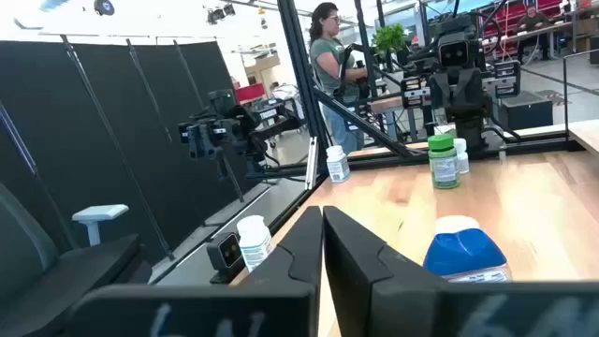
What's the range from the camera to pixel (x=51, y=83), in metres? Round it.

2.08 m

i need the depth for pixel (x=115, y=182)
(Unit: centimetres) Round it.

237 cm

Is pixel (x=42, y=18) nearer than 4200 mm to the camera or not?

yes

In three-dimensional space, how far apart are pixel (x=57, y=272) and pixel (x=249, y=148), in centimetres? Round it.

59 cm

